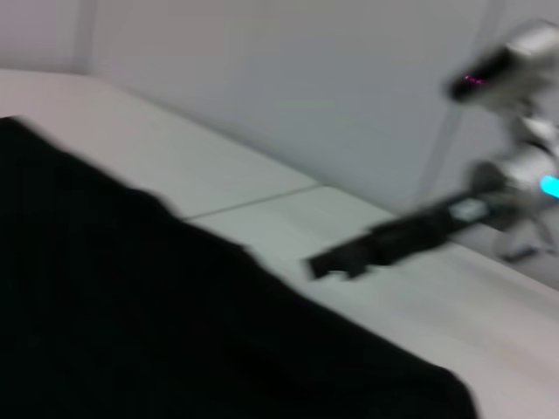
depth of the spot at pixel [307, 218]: 74 cm
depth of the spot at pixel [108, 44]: 116 cm
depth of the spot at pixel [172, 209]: 60 cm
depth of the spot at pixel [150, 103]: 106 cm
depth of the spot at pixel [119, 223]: 53 cm
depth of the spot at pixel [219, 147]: 91 cm
